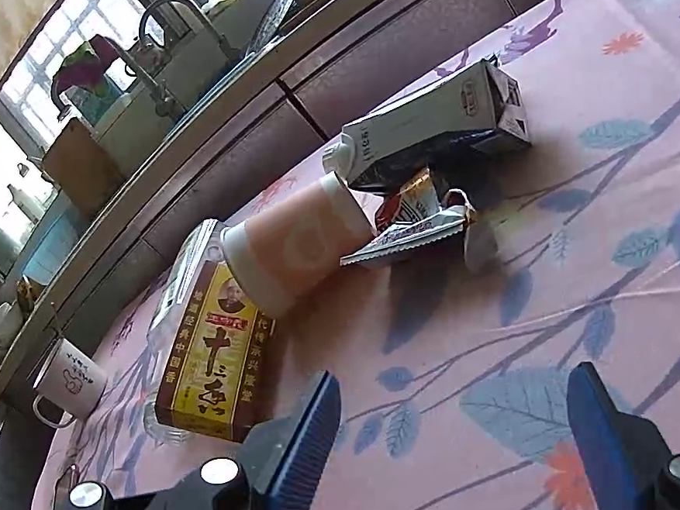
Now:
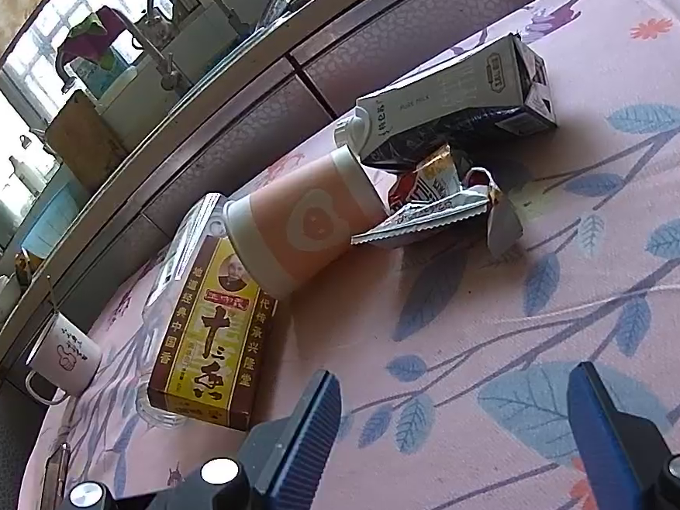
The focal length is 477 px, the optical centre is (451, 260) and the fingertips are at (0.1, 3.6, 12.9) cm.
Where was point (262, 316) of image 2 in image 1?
[260, 336]
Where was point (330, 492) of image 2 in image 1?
[328, 496]
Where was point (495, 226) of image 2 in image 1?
[471, 244]
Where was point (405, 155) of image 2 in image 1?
[390, 178]
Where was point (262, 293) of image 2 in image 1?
[260, 313]
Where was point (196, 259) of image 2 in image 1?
[196, 283]
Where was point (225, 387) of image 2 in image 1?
[227, 403]
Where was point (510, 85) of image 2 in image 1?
[483, 109]
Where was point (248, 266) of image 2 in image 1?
[246, 288]
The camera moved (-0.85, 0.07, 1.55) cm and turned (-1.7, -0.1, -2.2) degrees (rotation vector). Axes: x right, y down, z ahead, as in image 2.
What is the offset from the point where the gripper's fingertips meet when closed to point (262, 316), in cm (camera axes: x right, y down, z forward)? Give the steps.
Match in image 1: (260, 336)
Lens distortion: too large to triangulate
Estimated depth ≈ 26.7 cm
Right of the camera ≈ -11.3 cm
Down from the camera ≈ 3.4 cm
From the fingertips = (right, down, depth) - fingertips = (-11.3, 3.4, 26.7) - (0.1, 3.6, 12.9) = (-11.4, -0.2, 13.8) cm
If I closed now, would that point be between the fingertips? no
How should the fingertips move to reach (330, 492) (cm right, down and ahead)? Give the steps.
Match in image 1: (328, 496)
Lens distortion: too large to triangulate
Estimated depth ≈ 18.1 cm
Right of the camera ≈ -5.1 cm
Down from the camera ≈ 9.9 cm
From the fingertips = (right, down, depth) - fingertips = (-5.1, 9.9, 18.1) - (0.1, 3.6, 12.9) = (-5.2, 6.3, 5.2) cm
If I closed now, would that point be between the fingertips? no
